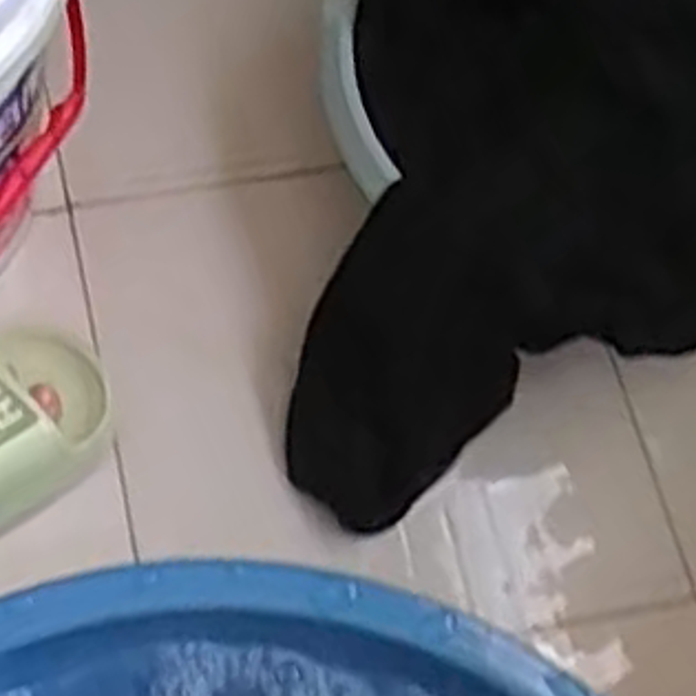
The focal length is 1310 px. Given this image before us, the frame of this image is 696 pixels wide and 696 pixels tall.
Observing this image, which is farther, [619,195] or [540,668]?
[619,195]

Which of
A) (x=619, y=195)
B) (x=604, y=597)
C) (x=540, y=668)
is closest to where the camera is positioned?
(x=540, y=668)

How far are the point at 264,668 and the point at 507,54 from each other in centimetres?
32.7

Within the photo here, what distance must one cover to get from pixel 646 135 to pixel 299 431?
0.239m

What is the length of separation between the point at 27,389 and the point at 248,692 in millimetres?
219

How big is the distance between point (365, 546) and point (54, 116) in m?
0.292

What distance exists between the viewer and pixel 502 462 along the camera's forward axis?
2.546ft

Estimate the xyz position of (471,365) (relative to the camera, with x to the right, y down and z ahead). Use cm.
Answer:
(6.4, 1.0, 71.4)

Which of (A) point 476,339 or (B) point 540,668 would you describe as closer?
(B) point 540,668

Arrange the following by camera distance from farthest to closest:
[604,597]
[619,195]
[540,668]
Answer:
[604,597]
[619,195]
[540,668]

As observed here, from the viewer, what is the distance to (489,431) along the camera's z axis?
774 mm

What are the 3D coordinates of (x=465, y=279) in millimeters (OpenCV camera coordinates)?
(59, -35, 693)

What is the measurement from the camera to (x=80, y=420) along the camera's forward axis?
710 millimetres

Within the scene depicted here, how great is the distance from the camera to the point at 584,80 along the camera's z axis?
0.655 metres

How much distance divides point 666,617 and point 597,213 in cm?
23.9

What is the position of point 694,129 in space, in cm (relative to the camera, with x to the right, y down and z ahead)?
(16.3, -10.4, 66.1)

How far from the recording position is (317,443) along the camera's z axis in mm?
734

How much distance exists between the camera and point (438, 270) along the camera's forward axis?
0.697m

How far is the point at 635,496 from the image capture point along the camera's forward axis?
0.786m

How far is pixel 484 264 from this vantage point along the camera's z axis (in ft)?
2.257

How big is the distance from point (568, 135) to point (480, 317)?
10.1cm

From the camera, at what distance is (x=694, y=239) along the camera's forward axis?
2.258 feet
